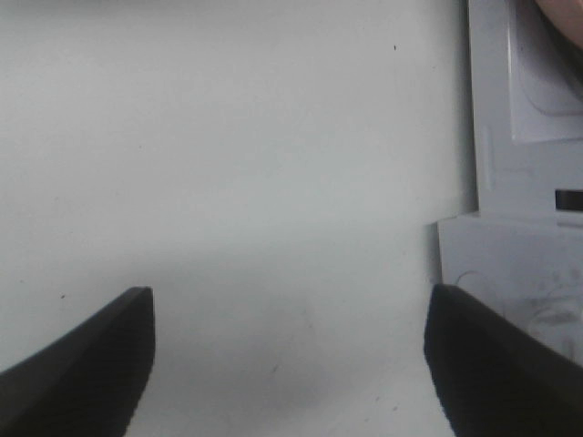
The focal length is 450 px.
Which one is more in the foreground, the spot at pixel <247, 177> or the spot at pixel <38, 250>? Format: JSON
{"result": "spot at pixel <38, 250>"}
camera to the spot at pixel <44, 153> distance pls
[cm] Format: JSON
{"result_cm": 21.6}
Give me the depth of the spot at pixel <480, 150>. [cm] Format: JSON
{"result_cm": 26.9}
